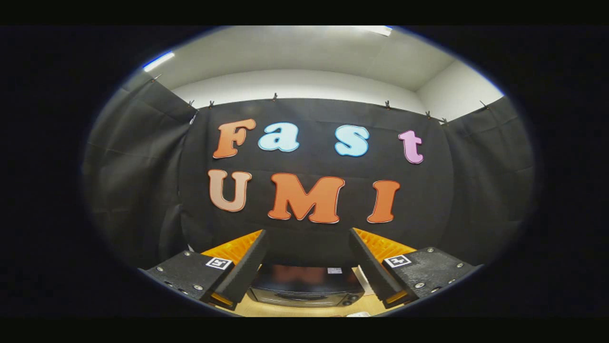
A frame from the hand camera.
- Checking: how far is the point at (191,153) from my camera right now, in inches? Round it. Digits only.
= 35
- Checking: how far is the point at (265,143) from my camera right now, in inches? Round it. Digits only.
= 35
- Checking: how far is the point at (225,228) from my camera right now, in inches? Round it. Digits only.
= 33
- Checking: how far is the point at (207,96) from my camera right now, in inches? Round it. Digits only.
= 61
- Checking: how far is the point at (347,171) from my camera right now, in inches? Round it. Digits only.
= 33
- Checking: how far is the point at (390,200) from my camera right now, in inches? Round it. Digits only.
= 32
